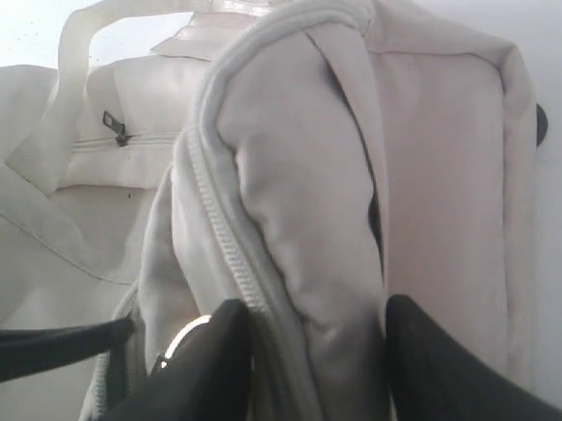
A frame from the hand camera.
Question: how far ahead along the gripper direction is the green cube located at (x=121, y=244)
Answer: Not in this picture

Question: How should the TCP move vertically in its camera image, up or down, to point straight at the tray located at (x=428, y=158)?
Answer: Can't see any tray

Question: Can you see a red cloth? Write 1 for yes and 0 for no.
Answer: 0

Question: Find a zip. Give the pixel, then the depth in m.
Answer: (x=227, y=220), 0.120 m

